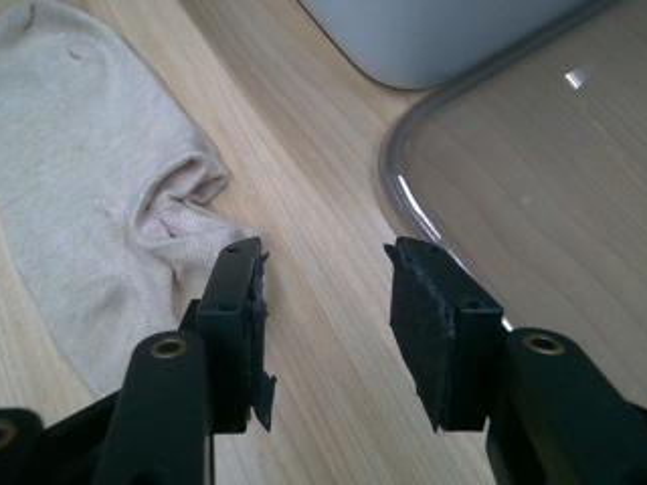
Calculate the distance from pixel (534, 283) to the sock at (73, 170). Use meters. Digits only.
0.184
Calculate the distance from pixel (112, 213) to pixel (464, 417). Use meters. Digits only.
0.148
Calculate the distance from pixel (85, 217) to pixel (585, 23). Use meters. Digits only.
0.224
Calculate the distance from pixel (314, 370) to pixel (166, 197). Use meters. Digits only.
0.087
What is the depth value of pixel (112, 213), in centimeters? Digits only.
16.9
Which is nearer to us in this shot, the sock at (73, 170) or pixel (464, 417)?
pixel (464, 417)
